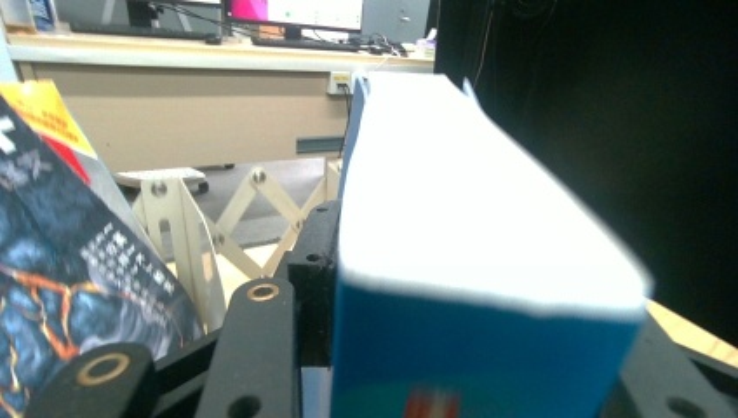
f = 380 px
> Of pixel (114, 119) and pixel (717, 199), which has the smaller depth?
Pixel (717, 199).
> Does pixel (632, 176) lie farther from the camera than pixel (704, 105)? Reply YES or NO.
YES.
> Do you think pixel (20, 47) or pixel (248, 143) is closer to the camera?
Pixel (20, 47).
